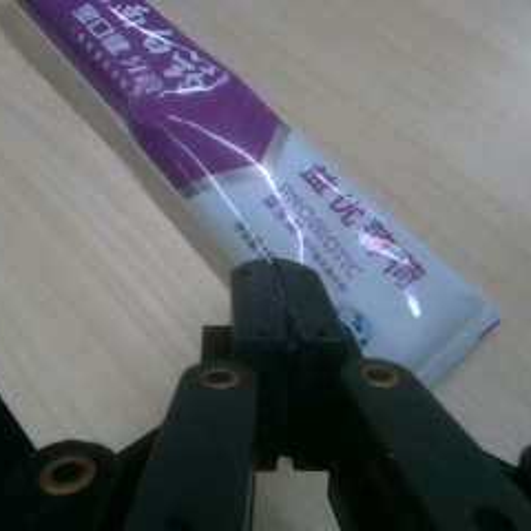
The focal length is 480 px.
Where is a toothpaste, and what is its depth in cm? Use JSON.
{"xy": [275, 204], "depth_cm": 11.6}
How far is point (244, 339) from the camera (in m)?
0.073
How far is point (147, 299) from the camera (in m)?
0.124
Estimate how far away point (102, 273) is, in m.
0.127
